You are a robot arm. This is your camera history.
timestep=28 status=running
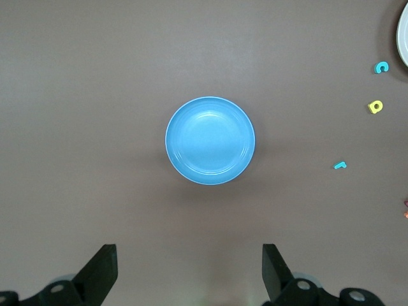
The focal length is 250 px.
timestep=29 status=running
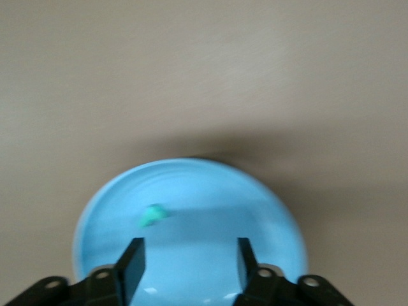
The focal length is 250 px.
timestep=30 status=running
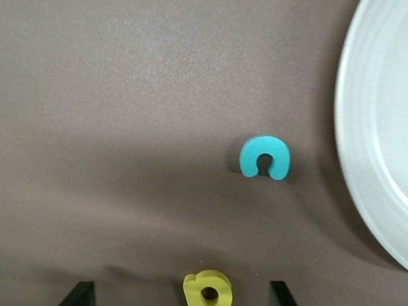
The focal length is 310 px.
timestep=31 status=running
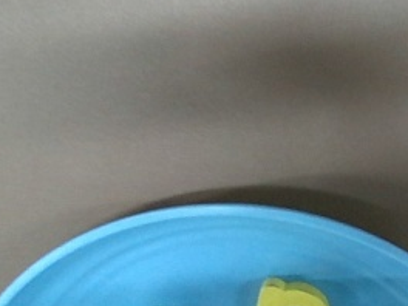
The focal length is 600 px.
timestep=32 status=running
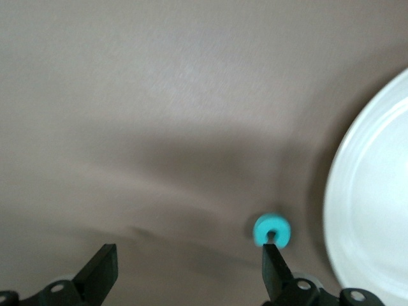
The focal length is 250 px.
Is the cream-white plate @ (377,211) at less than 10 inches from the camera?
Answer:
Yes.
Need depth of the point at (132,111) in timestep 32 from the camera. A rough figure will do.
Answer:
Approx. 7 inches.
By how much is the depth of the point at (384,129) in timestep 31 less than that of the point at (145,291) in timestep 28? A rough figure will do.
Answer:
19 inches.
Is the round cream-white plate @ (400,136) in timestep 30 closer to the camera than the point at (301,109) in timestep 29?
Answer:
Yes.
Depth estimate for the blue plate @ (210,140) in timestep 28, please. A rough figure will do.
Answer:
Approx. 22 inches.
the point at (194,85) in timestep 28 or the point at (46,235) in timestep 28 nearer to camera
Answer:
The point at (194,85) in timestep 28.
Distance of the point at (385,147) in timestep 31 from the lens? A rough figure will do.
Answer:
Approx. 7 inches.
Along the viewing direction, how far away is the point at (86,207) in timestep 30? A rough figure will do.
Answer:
Approx. 6 inches.
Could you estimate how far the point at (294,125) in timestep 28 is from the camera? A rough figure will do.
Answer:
Approx. 22 inches.
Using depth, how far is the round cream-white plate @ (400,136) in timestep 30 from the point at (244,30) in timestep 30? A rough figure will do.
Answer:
Approx. 4 inches.
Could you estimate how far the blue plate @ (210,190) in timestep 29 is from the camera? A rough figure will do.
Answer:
Approx. 8 inches.
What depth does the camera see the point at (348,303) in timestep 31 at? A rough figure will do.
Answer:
Approx. 7 inches.
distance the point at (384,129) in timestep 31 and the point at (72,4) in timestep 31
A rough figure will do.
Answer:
Approx. 4 inches.
